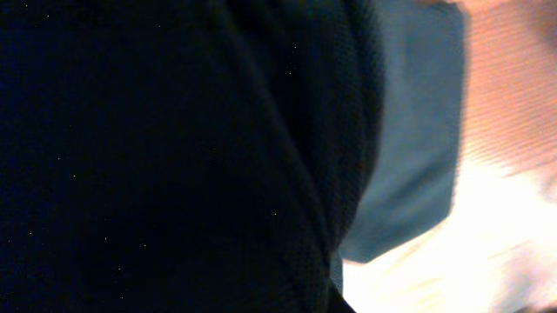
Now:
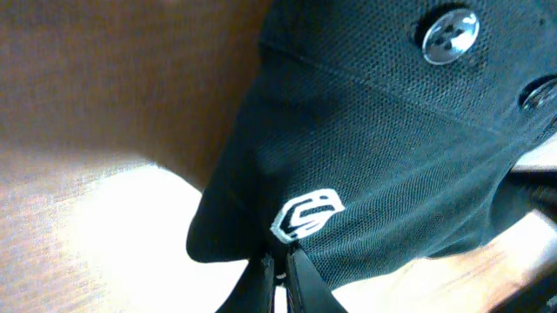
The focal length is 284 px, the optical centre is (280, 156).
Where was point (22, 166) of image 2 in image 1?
out of view
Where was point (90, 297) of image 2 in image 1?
out of view
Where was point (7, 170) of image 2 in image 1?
out of view
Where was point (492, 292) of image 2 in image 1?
out of view
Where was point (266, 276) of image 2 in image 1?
on the gripper
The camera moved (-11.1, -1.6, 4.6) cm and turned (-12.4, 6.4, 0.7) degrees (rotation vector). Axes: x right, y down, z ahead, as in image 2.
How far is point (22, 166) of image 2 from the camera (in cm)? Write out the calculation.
Same point in image 1: out of view, so can't triangulate
Depth ≈ 8.6 cm
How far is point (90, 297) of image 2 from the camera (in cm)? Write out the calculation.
Same point in image 1: out of view, so can't triangulate
Depth ≈ 11.4 cm
